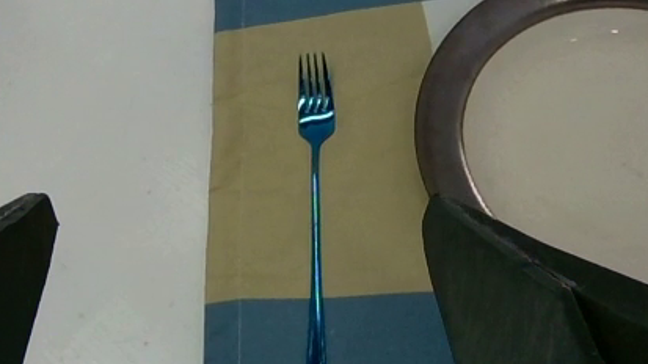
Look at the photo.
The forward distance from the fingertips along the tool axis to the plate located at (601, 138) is 14 cm.
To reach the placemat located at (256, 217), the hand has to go right.
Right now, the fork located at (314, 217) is 23 cm from the gripper tips.
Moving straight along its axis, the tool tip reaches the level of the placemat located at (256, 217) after 12 cm.
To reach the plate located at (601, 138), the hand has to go right.
